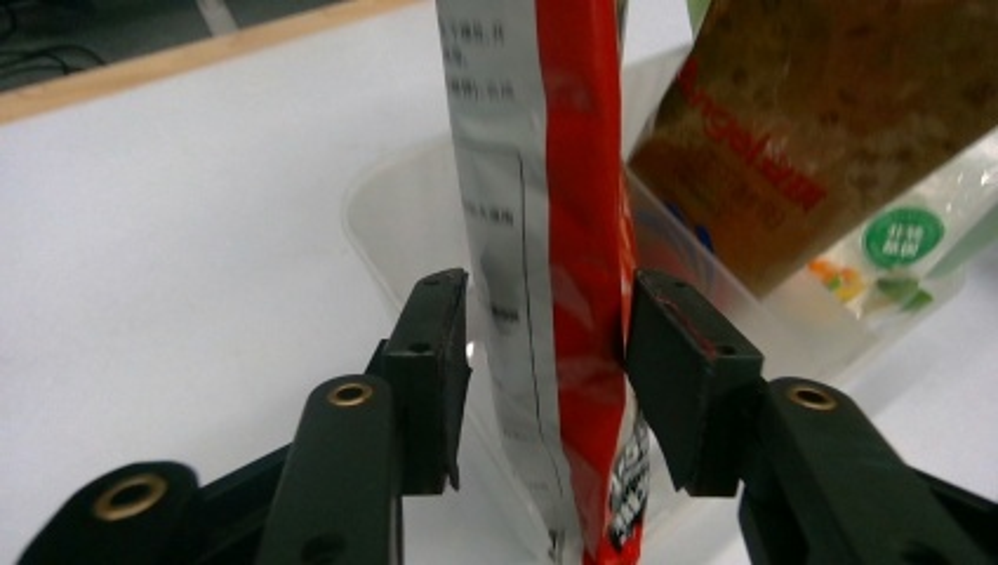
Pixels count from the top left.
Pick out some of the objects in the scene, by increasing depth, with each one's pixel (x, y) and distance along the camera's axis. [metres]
- brown snack package: [784, 125], 0.153 m
- translucent plastic bin: [406, 217], 0.191 m

